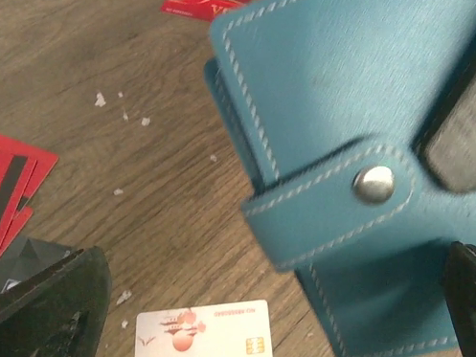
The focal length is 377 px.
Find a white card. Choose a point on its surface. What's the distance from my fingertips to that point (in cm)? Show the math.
Where the fingertips would meet: at (277, 269), depth ~ 9.5 cm
White card: at (204, 330), depth ~ 24.2 cm
Ahead = object depth - fingertip depth = 24.2 - 9.5 = 14.7 cm
Right of the fingertips ~ -4.6 cm
Down from the fingertips ~ 9.4 cm
Straight-line distance = sqrt(ahead**2 + right**2 + down**2) = sqrt(14.7**2 + (-4.6)**2 + 9.4**2) = 18.0 cm
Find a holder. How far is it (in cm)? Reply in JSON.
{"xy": [367, 91], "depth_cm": 9.1}
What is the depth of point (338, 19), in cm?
9.1
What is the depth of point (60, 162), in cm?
28.8
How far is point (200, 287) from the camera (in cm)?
25.5
